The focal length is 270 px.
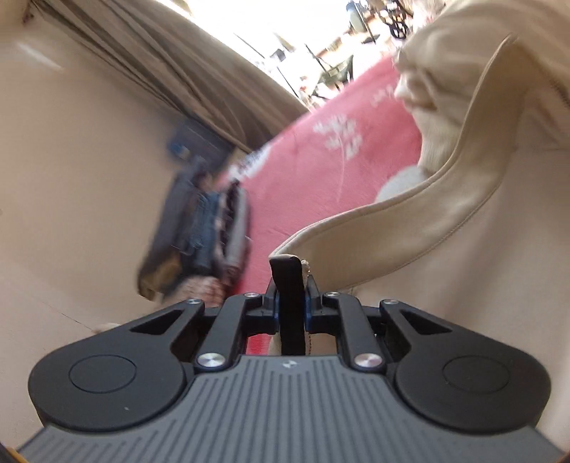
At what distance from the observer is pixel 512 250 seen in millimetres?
151

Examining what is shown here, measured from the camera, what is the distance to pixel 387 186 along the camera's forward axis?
0.295 m

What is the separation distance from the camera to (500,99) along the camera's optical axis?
14.6cm

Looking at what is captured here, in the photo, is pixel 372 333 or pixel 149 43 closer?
pixel 372 333

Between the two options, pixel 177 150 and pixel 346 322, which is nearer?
pixel 346 322

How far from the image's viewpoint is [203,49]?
1.156 m

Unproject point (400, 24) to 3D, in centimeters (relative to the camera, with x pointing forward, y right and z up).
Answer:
(128.4, 75.4, 139.3)

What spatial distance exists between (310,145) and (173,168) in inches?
50.00

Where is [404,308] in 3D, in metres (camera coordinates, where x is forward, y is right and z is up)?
(0.083, 0.040, -0.028)

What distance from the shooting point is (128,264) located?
1.129 meters

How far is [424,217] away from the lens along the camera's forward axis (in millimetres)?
189

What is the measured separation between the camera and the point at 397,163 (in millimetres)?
300

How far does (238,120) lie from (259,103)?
0.178m

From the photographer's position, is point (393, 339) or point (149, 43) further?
point (149, 43)

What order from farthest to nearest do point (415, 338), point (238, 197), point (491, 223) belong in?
point (238, 197)
point (491, 223)
point (415, 338)

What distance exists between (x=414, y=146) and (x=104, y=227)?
1354 mm

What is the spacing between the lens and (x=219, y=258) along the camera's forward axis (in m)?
0.452

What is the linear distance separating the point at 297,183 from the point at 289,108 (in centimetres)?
114.2

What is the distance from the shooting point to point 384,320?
8.2cm

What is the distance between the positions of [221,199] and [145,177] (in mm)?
1107

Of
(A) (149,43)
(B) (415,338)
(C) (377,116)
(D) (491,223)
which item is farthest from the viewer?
(A) (149,43)

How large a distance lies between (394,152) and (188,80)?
144.0cm

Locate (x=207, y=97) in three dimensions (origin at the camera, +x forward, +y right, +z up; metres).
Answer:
(1.388, -0.494, 0.780)
